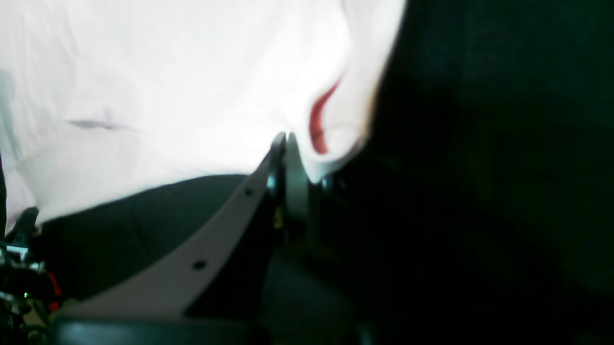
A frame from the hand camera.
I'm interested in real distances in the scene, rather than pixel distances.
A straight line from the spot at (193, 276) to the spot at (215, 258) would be 0.6 cm long.
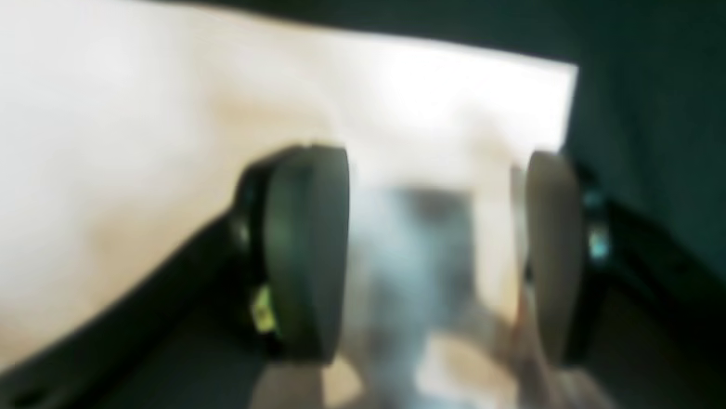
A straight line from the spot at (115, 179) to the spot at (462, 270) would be 9.9 cm long.
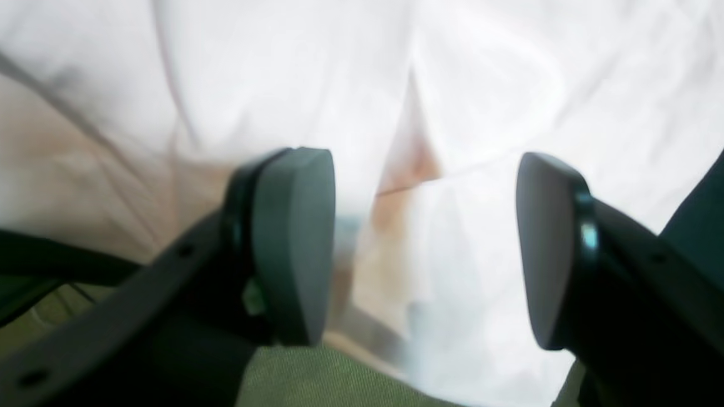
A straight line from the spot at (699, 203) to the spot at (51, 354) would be 22.4 cm long.
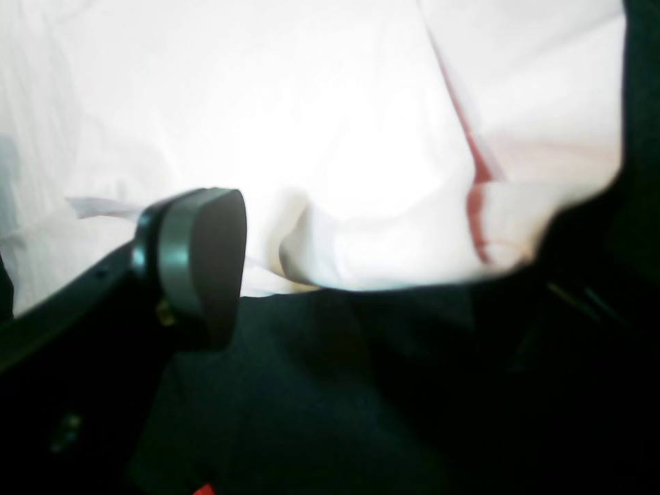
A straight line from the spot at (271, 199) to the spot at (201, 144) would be 7.9 cm long.
